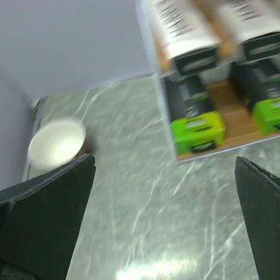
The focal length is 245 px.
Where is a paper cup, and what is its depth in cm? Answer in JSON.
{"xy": [57, 144], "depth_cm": 53.8}
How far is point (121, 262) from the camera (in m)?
0.414
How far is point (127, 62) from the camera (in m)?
0.633
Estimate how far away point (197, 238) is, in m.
0.423
